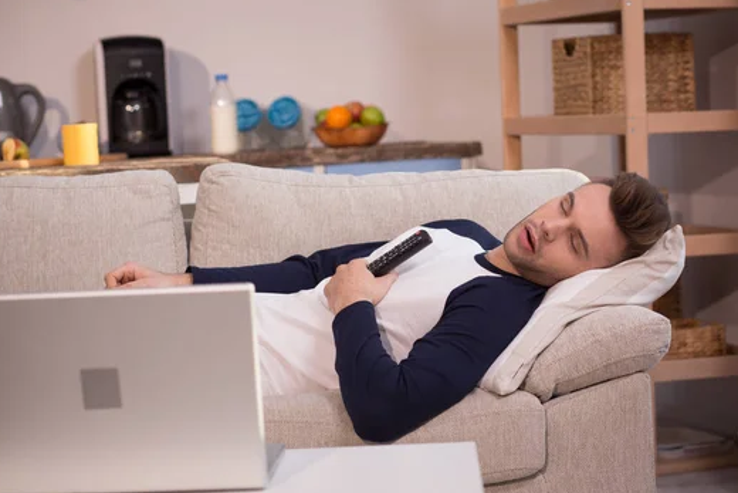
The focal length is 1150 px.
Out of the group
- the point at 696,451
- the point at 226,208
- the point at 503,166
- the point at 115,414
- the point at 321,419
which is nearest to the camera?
the point at 115,414

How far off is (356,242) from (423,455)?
1171mm

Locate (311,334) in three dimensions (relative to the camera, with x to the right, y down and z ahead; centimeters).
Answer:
(-11, 16, 214)

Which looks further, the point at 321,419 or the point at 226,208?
the point at 226,208

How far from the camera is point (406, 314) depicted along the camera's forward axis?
2.06 meters

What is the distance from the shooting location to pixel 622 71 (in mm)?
3330

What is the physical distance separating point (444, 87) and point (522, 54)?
0.31 m

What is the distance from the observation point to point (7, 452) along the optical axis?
1.24m

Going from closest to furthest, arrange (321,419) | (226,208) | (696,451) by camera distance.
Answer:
(321,419)
(226,208)
(696,451)

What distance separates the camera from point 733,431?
3.74m

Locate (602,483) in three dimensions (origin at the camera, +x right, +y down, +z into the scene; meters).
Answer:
(0.41, 0.42, 2.04)

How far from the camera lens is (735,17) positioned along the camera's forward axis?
12.1ft

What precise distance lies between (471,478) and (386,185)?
136 cm

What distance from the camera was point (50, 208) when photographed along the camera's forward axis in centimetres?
243

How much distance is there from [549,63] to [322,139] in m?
0.95

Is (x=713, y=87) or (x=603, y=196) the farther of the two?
(x=713, y=87)

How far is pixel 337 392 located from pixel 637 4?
1.60 metres

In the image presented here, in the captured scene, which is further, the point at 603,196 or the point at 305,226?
the point at 305,226

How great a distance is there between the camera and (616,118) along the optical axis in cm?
317

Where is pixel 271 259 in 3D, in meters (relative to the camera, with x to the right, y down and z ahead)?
(-0.21, 0.03, 2.46)

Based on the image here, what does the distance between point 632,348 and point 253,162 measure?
1.93m

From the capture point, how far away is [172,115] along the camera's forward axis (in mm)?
4209

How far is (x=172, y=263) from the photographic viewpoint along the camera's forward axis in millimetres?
2489
